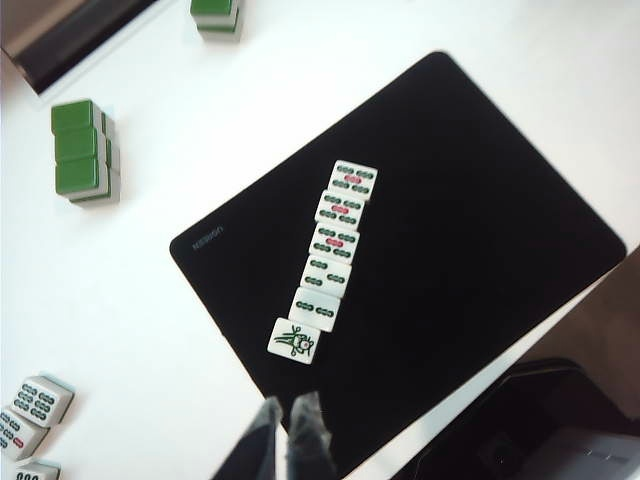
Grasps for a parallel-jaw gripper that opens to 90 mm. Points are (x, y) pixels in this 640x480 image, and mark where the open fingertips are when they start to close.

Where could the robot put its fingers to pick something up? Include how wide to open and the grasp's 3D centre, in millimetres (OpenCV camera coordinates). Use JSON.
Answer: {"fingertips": [[301, 249], [363, 269]], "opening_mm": 66, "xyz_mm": [4, 18, 456]}

